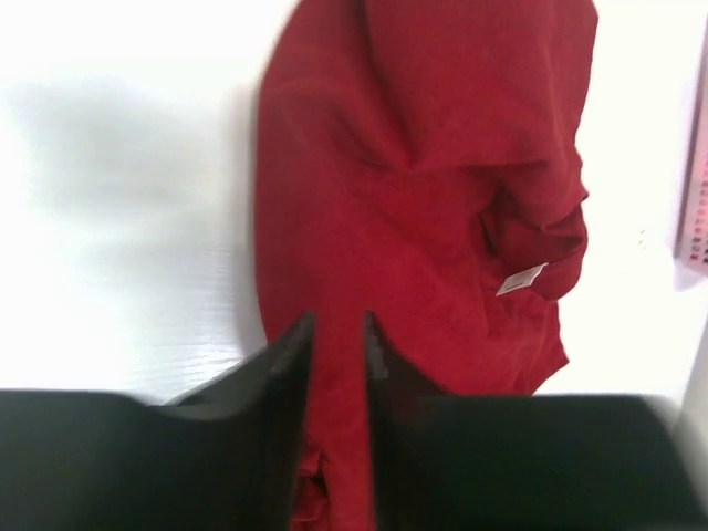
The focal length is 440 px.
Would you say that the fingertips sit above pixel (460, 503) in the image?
Yes.
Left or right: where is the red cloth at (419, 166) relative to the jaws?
Right.
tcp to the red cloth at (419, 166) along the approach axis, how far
0.08 metres or so.
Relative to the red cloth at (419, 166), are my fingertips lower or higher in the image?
In the image, the fingertips appear lower than the red cloth at (419, 166).
